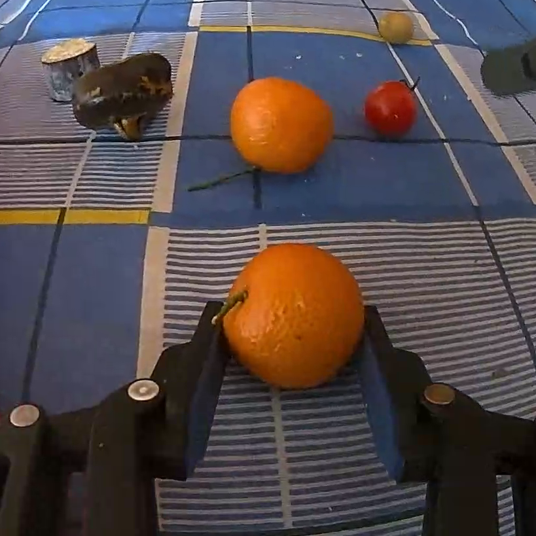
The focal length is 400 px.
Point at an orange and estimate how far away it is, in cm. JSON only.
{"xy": [297, 325], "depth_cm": 9.1}
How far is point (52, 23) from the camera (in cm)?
24.3
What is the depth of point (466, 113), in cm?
21.2
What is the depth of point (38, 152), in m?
0.16
